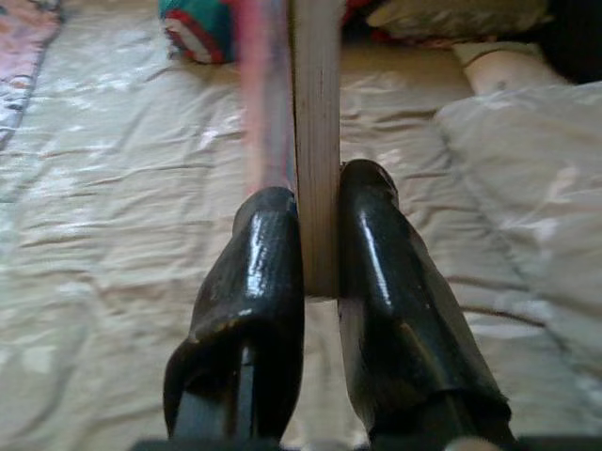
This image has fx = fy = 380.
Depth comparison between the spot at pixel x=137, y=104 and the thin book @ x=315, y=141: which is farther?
The spot at pixel x=137, y=104
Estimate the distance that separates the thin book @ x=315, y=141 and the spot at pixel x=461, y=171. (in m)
0.589 metres
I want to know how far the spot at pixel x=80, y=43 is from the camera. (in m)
0.944 metres
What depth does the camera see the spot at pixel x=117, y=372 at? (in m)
0.404 metres
